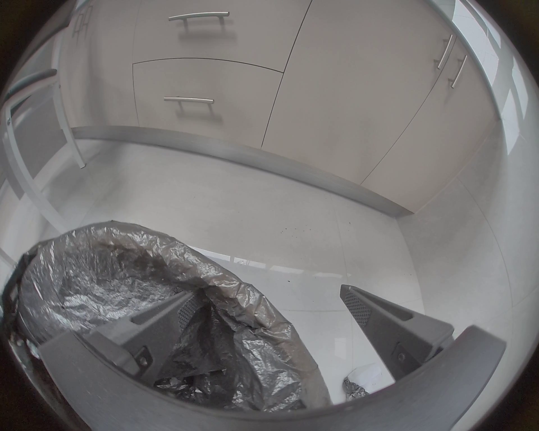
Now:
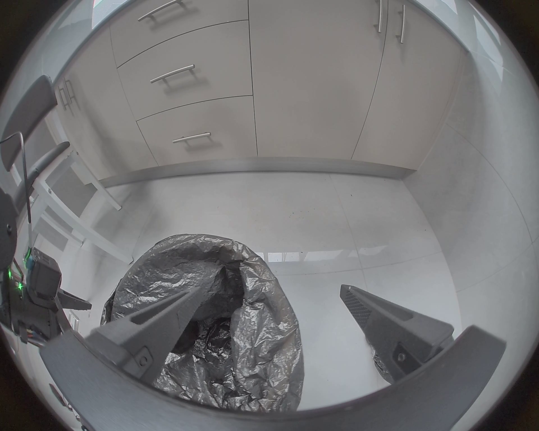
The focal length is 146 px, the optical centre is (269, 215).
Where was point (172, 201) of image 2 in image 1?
[141, 174]
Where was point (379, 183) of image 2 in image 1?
[374, 216]
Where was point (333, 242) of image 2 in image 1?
[324, 273]
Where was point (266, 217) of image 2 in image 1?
[252, 225]
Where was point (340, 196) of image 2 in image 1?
[338, 221]
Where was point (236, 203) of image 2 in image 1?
[218, 198]
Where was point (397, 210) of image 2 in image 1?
[388, 248]
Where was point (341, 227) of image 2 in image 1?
[335, 256]
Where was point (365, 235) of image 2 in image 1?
[357, 270]
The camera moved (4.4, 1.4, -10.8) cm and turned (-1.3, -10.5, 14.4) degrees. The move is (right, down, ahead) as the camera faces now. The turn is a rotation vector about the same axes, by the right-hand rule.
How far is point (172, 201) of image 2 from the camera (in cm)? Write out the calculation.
Same point in image 1: (141, 174)
Lens distortion: too large to triangulate
Estimated depth ≈ 55.9 cm
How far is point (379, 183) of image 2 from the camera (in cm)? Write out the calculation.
Same point in image 1: (374, 216)
Lens distortion: too large to triangulate
Estimated depth ≈ 62.0 cm
